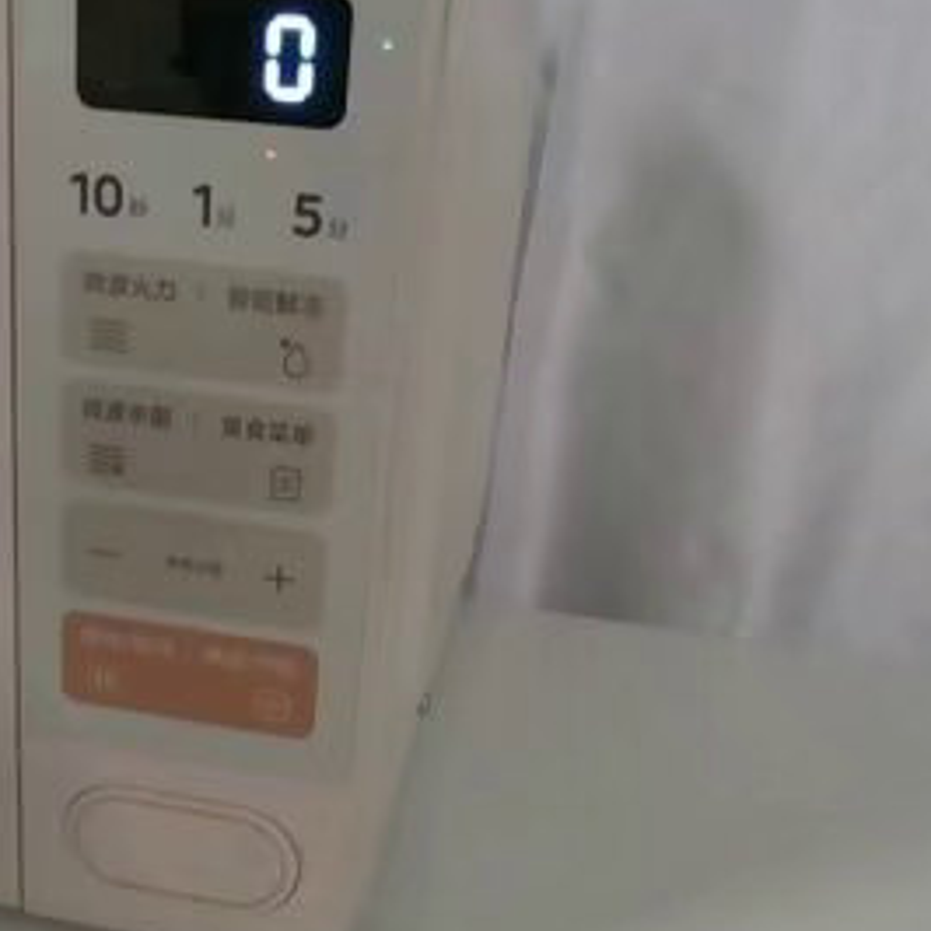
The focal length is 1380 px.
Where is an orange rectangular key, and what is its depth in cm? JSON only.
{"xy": [190, 680], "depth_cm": 30.6}
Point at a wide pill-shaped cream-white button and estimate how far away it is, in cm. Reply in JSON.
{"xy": [190, 848], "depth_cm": 32.5}
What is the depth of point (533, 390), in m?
0.622
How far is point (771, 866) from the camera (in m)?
0.411
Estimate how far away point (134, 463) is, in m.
0.289
